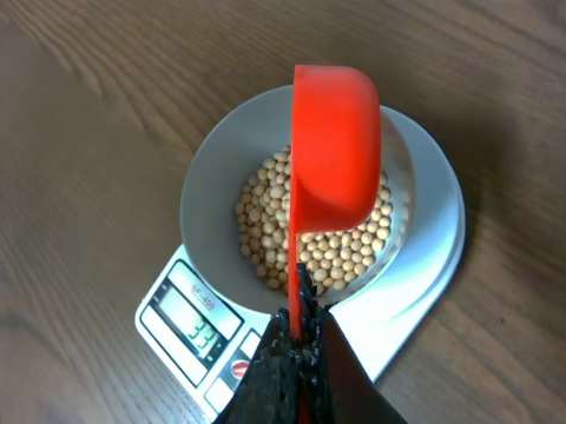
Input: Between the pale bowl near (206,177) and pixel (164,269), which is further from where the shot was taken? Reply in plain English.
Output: Between pixel (164,269) and the pale bowl near (206,177), the greater distance from the camera belongs to pixel (164,269).
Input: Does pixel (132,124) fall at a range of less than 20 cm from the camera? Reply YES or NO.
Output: NO.
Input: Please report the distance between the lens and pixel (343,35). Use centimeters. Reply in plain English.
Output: Pixel (343,35) has a depth from the camera of 30.2 cm.
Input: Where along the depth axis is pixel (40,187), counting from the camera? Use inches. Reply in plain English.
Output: The estimated depth of pixel (40,187) from the camera is 14.5 in.
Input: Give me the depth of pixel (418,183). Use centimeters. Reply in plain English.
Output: Looking through the camera, pixel (418,183) is about 20.8 cm away.
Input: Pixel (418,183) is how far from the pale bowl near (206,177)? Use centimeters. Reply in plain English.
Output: The vector from the pale bowl near (206,177) to pixel (418,183) has a length of 11.7 cm.
